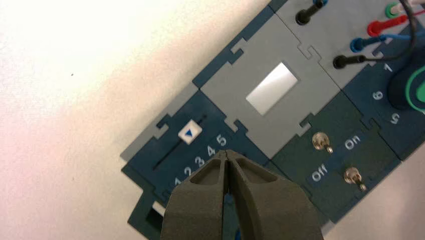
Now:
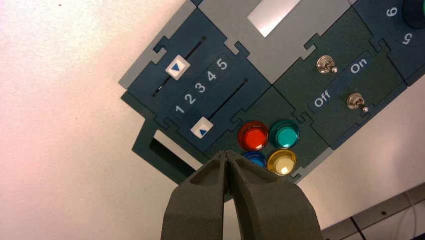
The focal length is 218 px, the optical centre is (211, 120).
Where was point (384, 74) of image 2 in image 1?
[377, 150]
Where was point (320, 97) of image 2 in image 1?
[318, 171]
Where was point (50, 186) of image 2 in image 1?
out of view
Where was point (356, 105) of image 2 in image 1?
[353, 180]
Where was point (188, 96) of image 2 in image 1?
[187, 169]
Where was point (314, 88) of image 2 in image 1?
[311, 163]
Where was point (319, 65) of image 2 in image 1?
[314, 141]
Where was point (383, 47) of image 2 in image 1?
[374, 125]
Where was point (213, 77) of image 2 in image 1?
[212, 152]
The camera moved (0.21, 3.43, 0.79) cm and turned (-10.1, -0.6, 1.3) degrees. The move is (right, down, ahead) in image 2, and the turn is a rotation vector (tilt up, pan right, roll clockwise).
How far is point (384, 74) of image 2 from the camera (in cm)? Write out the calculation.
Match in image 1: (377, 150)
Lens distortion: small
Corrected for the turn = (377, 150) rotated by (10.1, 0.6, -1.3) degrees = (380, 108)
Disparity in y = 108 − 74 = 34 px
Pixels from centre = 108 − 120 = -12 px
Depth = (focal length × move down − pixels from centre × move ahead) / disparity = (218 × 3.43 − (-12) × 0.79) / 34 = (747.74 − (-9.48)) / 34 = 757.22 / 34 = 22.3 cm
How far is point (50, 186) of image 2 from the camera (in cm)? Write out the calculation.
Match in image 1: out of view, so can't triangulate
Depth by eye ≈ 32.6 cm
